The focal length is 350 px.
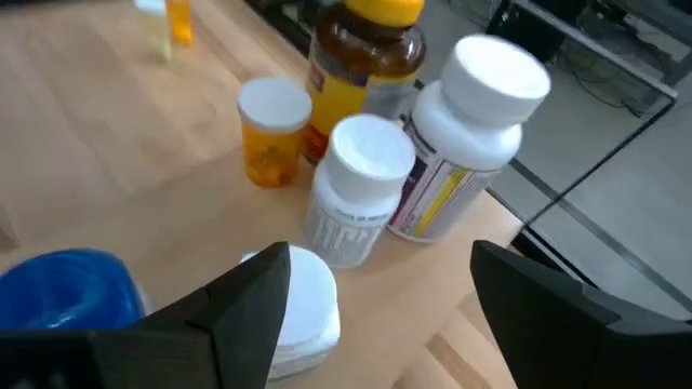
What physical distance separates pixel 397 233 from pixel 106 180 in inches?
9.22

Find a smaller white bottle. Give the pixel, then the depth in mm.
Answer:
(358, 186), 172 mm

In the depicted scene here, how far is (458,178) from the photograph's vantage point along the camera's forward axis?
197 millimetres

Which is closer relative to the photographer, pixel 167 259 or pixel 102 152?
pixel 167 259

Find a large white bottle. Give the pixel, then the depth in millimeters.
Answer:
(467, 128), 182 millimeters

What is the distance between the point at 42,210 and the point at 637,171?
2.591 m

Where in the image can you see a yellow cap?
(386, 10)

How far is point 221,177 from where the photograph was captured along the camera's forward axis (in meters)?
0.252

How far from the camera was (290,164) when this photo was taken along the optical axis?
24.6cm

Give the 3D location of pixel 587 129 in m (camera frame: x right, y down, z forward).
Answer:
(1.444, -0.406, 2.144)

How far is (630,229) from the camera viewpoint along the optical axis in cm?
172.4

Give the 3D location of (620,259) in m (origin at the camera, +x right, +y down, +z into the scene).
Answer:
(1.220, 0.297, 1.589)

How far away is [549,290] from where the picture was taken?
0.233 feet

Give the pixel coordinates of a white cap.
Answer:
(270, 130)

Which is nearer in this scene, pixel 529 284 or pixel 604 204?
pixel 529 284

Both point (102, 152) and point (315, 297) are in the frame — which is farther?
point (102, 152)

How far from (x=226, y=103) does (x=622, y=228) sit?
200.6 centimetres

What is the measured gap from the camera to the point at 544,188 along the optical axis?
171.9 centimetres

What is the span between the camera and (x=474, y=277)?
103mm

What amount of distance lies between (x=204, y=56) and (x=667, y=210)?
2.407m

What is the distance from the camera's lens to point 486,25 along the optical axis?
2639 millimetres
